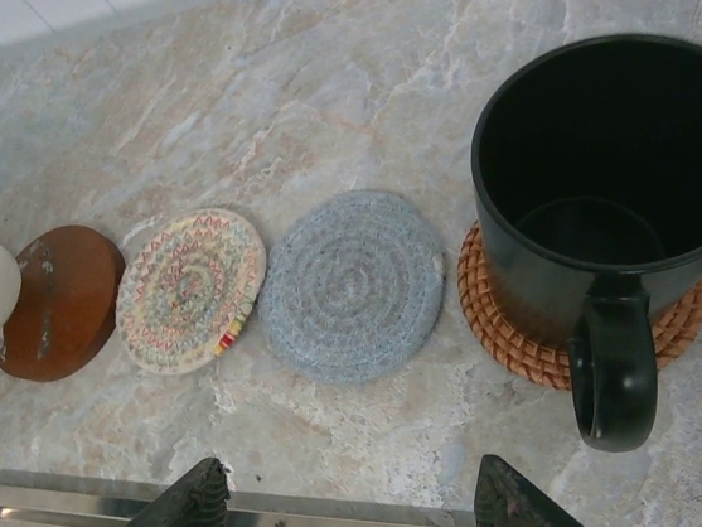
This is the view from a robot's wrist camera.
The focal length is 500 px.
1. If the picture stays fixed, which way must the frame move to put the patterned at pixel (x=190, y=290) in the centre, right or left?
Left.
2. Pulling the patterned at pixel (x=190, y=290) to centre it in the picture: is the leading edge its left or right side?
Right.
